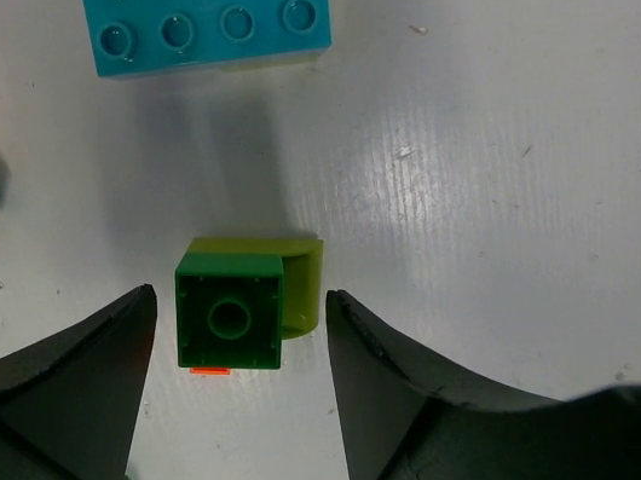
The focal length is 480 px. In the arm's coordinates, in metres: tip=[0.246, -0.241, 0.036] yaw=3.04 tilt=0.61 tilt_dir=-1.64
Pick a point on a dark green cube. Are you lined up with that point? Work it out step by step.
Dark green cube: pixel (229, 312)
Spot straight below the gripper: (239, 298)
Error right in the image ≈ -0.003 m
Error up in the image ≈ -0.001 m
Image right, in the arm's axes = (cos(yaw), sin(yaw)) = (cos(3.04), sin(3.04)) = (-0.995, 0.101)
Image up, in the arm's axes = (-sin(yaw), cos(yaw)) = (-0.101, -0.995)
Move = error right · image right + error up · image up = -0.003 · (-0.995, 0.101) + (-0.001) · (-0.101, -0.995) = (0.003, 0.001) m
New position = tip + move = (0.246, -0.241) + (0.003, 0.001) = (0.249, -0.240) m
Distance to move = √(0.003² + 0.001²) = 0.003 m
Lined up (within 0.02 m)? 0.003 < 0.02, so yes
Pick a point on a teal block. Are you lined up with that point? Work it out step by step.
Teal block: pixel (202, 4)
Spot straight below the gripper: (239, 298)
Error right in the image ≈ -0.009 m
Error up in the image ≈ 0.084 m
Image right, in the arm's axes = (cos(yaw), sin(yaw)) = (cos(3.04), sin(3.04)) = (-0.995, 0.101)
Image up, in the arm's axes = (-sin(yaw), cos(yaw)) = (-0.101, -0.995)
Move = error right · image right + error up · image up = -0.009 · (-0.995, 0.101) + 0.084 · (-0.101, -0.995) = (0.000, -0.084) m
New position = tip + move = (0.246, -0.241) + (0.000, -0.084) = (0.246, -0.325) m
Distance to move = √(0.000² + (-0.084)²) = 0.084 m
Lined up (within 0.02 m)? 0.084 ≥ 0.02, so no
